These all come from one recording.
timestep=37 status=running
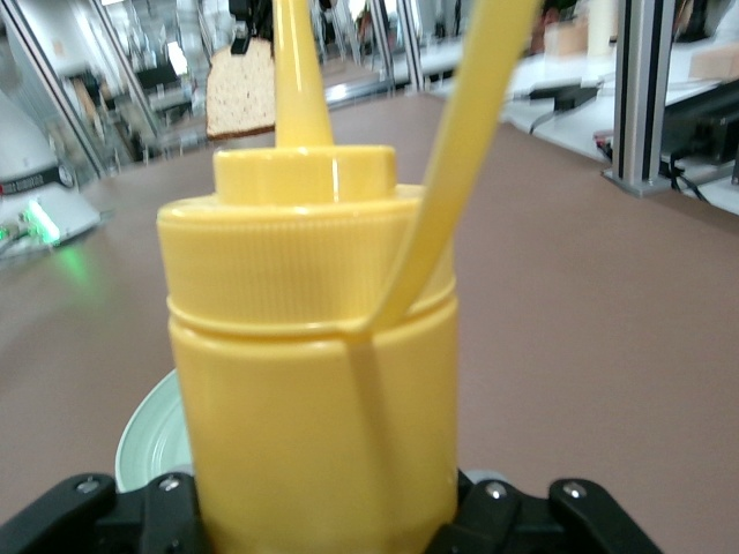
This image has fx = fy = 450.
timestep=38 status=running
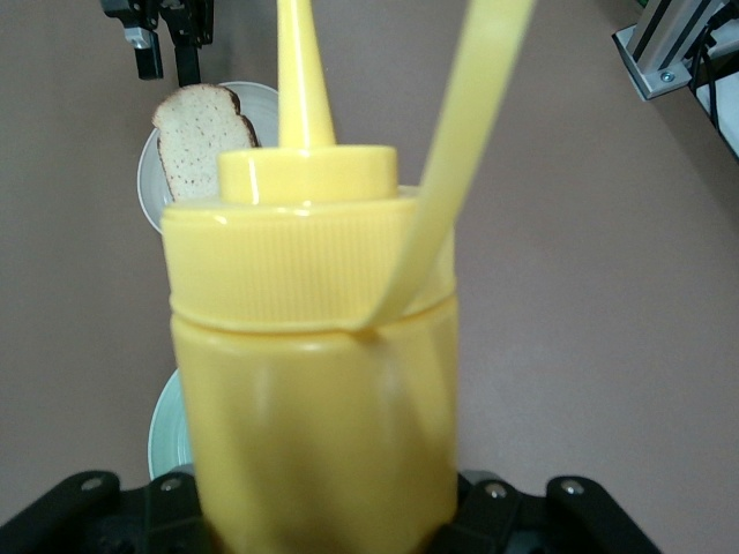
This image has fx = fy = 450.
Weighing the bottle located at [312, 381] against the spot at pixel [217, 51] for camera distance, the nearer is the bottle located at [312, 381].
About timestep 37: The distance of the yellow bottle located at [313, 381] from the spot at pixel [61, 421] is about 45.7 cm.
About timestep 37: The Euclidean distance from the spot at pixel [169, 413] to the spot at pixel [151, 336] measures 17.1 cm.
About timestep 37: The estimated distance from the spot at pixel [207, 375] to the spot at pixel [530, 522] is 7.6 cm.
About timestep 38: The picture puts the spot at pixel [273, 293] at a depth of 7.2 cm.
